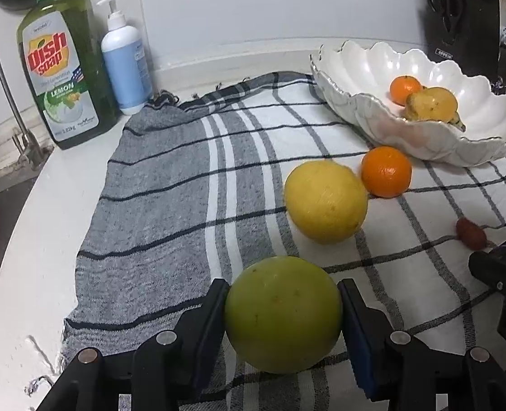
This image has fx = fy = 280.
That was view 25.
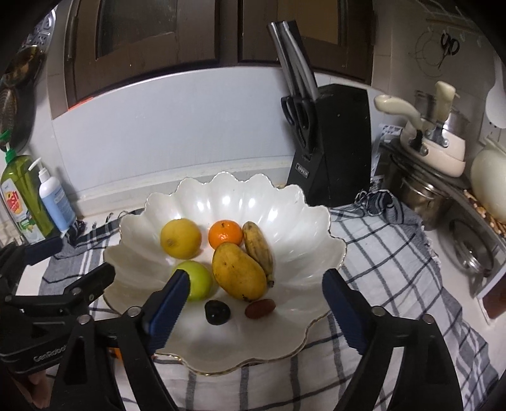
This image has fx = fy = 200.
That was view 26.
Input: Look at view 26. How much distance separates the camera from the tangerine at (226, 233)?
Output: approx. 24.9 cm
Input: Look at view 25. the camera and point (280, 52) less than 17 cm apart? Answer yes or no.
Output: no
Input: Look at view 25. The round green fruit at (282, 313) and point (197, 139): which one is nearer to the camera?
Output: the round green fruit at (282, 313)
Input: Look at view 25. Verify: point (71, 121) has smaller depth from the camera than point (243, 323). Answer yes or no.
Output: no
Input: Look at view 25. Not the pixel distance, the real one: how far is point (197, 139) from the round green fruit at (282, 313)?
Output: approx. 25.9 cm
